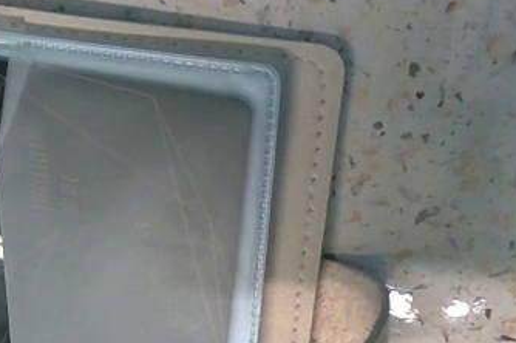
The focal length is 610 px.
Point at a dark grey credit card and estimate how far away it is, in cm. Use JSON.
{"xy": [121, 173], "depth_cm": 12.2}
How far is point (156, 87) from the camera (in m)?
0.114
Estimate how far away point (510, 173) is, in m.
0.113
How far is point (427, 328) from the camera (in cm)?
12.9
